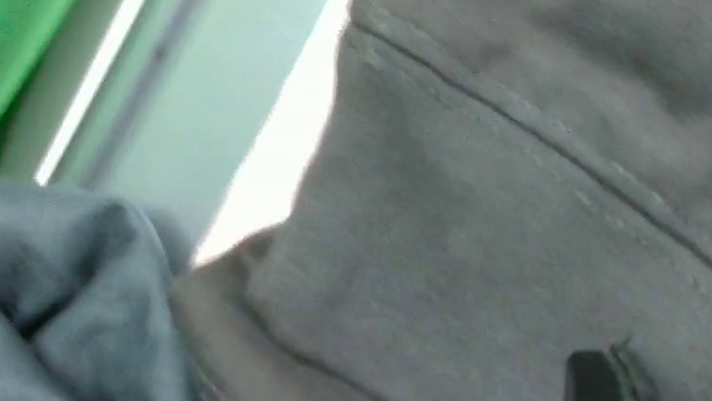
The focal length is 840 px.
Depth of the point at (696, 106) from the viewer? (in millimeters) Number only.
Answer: 103
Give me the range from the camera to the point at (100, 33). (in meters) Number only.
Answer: 0.17
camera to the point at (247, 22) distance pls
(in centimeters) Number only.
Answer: 15
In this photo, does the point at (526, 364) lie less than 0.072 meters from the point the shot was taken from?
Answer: no
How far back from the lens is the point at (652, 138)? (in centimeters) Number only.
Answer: 10
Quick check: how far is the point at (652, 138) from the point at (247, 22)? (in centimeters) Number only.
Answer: 8
